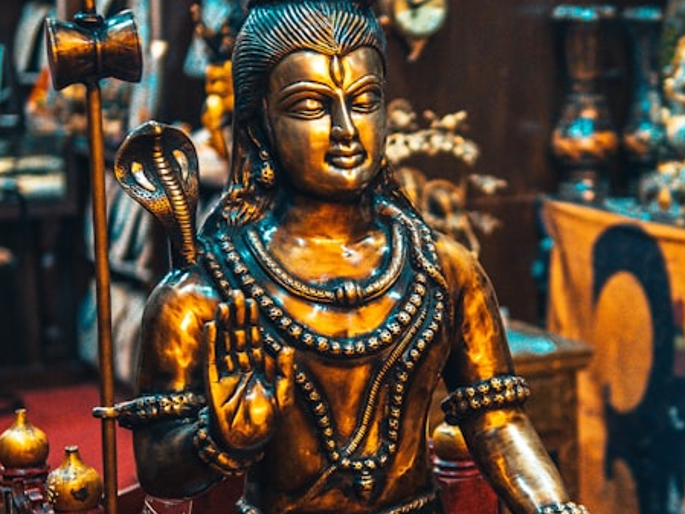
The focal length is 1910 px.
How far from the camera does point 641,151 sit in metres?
5.10

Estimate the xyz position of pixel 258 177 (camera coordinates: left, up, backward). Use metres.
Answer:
(0.11, 0.11, -2.62)

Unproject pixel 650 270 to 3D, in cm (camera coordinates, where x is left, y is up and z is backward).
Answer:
(-75, -3, -465)

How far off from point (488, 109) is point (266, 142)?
255 centimetres

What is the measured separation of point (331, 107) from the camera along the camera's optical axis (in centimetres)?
255

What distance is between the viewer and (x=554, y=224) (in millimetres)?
5079

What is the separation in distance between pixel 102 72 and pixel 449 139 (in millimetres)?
2513

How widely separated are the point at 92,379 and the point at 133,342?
0.47 meters

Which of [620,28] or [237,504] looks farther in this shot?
[620,28]

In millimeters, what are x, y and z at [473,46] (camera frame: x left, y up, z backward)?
(-348, 559, -5066)

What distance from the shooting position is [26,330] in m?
7.70

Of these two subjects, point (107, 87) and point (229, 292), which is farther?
point (107, 87)

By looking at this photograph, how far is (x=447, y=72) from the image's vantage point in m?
5.05

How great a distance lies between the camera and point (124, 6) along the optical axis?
7451 millimetres

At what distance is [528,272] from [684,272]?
0.75 metres

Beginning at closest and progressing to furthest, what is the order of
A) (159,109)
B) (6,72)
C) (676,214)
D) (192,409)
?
(192,409) < (676,214) < (159,109) < (6,72)

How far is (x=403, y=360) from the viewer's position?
8.43ft

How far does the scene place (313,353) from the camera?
2513 millimetres

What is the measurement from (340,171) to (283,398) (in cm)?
33

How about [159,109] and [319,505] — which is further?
[159,109]

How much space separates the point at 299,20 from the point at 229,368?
479 mm

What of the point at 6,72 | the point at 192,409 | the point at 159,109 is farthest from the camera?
the point at 6,72

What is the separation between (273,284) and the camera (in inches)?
99.8
